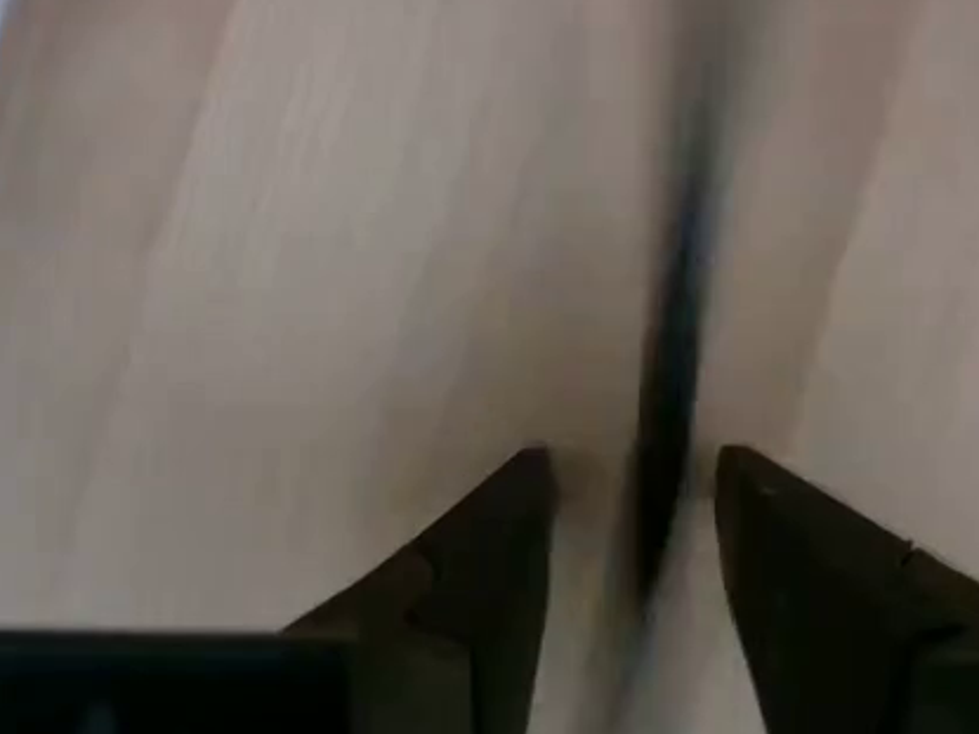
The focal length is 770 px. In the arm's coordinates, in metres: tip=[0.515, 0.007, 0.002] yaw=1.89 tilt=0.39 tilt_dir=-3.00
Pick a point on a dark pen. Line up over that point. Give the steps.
Dark pen: at (675, 315)
Going straight down, the gripper lands at: (622, 476)
Error right in the image ≈ 0.007 m
Error up in the image ≈ 0.023 m
Image right, in the arm's axes = (cos(yaw), sin(yaw)) = (cos(1.89), sin(1.89)) = (-0.314, 0.949)
Image up, in the arm's axes = (-sin(yaw), cos(yaw)) = (-0.949, -0.314)
Move = error right * image right + error up * image up = 0.007 * (-0.314, 0.949) + 0.023 * (-0.949, -0.314) = (-0.024, -0.001) m
Target = tip + move = (0.515, 0.007) + (-0.024, -0.001) = (0.491, 0.006) m
Length of the move = sqrt((-0.024)^2 + (-0.001)^2) = 0.024 m
Lined up before moving (within 0.02 m)? 0.024 >= 0.02, so no
